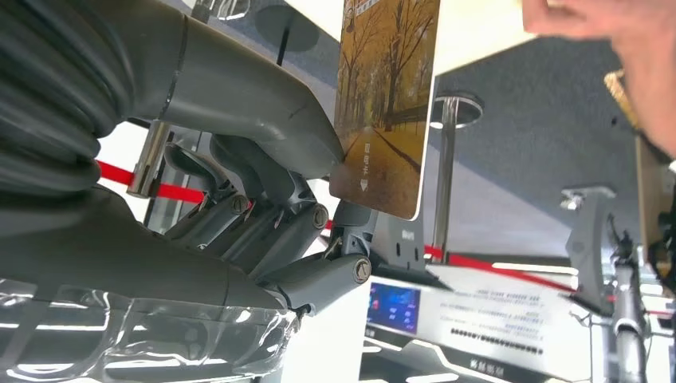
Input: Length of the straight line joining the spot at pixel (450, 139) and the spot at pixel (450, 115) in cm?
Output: 15
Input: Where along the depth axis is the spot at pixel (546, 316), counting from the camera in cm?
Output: 683
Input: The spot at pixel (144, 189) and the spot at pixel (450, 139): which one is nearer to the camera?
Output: spot at pixel (144, 189)
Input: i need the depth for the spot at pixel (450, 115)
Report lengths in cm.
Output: 204
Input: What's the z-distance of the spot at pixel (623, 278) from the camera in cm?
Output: 161
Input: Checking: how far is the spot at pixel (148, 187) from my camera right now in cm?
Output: 111
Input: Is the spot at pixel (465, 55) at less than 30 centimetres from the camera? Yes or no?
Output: No.
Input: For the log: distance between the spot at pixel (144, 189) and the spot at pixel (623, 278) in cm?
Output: 208
